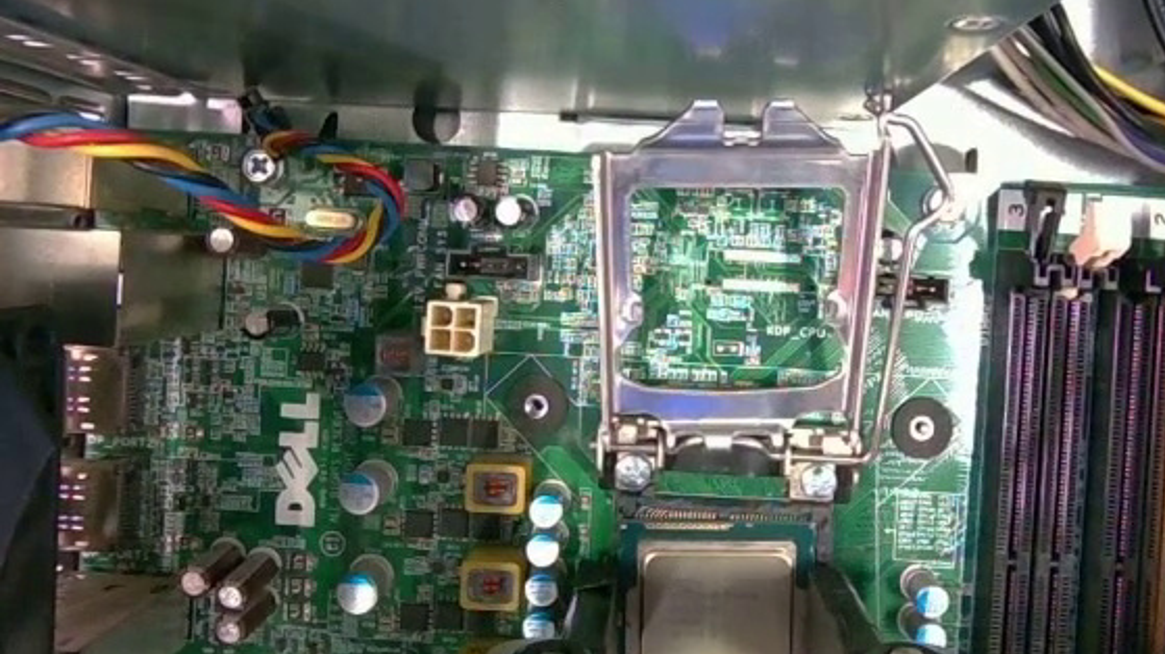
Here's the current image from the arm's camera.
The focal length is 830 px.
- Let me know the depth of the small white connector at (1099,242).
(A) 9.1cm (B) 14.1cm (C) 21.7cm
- (B) 14.1cm
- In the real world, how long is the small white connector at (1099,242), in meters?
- 0.012m.
